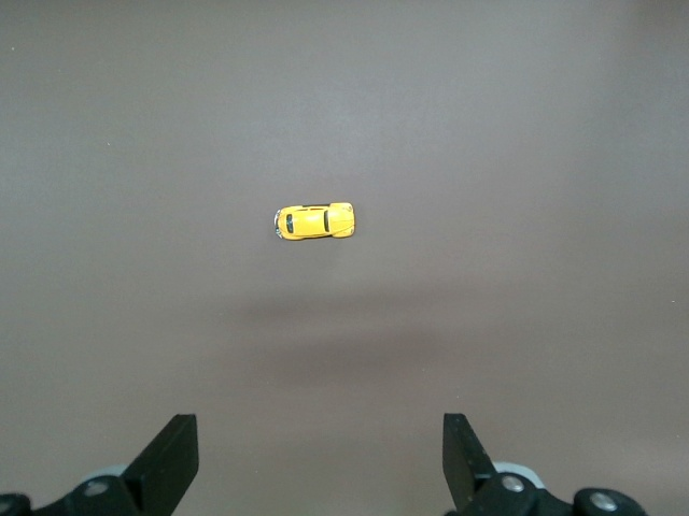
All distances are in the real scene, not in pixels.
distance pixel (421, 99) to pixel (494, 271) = 10 inches
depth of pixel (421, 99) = 22 inches
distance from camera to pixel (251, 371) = 25 inches
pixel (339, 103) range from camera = 22 inches
